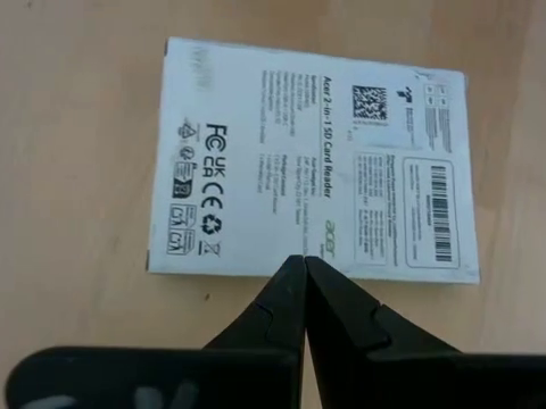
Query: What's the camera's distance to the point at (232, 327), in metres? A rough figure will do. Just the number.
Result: 0.06
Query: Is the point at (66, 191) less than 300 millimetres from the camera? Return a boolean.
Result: True
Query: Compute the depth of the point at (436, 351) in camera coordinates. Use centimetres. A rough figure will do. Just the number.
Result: 5
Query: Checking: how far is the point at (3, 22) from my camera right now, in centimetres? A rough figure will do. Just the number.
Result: 15
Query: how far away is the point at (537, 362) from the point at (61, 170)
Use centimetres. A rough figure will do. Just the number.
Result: 15
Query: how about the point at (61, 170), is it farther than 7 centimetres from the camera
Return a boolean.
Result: True
